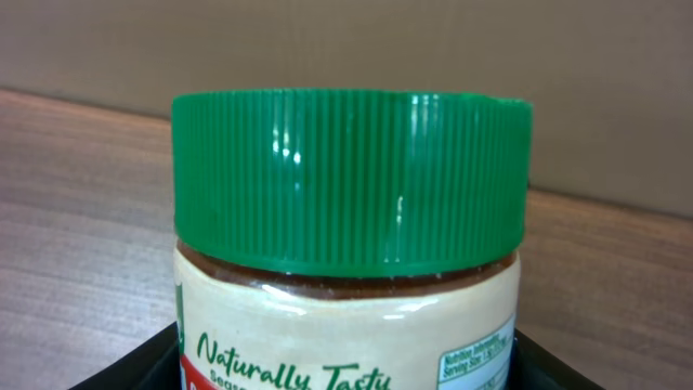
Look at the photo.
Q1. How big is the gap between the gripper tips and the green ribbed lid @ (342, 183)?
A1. 5.5 cm.

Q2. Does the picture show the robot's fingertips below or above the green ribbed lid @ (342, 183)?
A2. Below.

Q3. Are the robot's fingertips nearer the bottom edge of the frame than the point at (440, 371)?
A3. No.

